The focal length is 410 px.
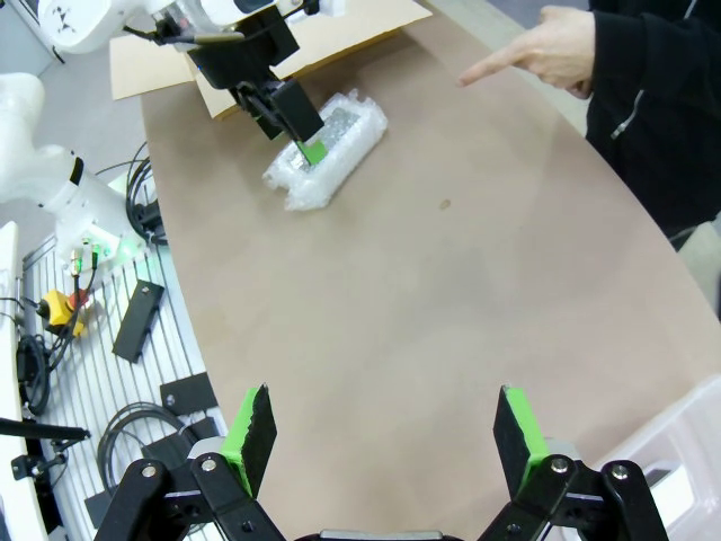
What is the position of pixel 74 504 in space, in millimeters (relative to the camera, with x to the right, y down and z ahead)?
(-546, 420, 541)

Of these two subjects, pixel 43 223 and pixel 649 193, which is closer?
pixel 649 193

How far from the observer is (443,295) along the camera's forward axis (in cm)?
45.4

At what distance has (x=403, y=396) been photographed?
1.392 ft

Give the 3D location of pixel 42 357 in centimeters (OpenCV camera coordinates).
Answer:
(-61.7, 14.9, 59.5)

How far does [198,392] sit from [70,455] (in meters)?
0.33

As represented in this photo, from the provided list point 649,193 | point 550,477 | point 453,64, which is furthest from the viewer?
point 453,64

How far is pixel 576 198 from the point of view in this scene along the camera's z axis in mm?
469

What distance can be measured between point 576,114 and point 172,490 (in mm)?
1638

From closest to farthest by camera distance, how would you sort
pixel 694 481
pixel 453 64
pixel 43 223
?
1. pixel 694 481
2. pixel 453 64
3. pixel 43 223

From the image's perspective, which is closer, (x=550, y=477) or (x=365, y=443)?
(x=550, y=477)

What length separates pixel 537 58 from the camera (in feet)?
1.07

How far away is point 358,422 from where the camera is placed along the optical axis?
0.42 metres

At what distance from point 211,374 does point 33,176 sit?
0.44m

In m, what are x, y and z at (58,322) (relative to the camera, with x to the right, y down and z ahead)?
(-0.571, 0.080, 0.603)

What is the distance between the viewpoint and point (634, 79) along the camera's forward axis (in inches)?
12.33

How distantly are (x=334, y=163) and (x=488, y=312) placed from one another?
0.25 m

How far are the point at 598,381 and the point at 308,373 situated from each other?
32.6 centimetres

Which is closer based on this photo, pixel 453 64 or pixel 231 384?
pixel 231 384

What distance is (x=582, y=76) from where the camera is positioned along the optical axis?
1.097ft

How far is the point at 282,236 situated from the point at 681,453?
56.4 centimetres

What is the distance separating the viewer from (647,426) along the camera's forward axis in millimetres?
365

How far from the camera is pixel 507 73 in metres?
0.55
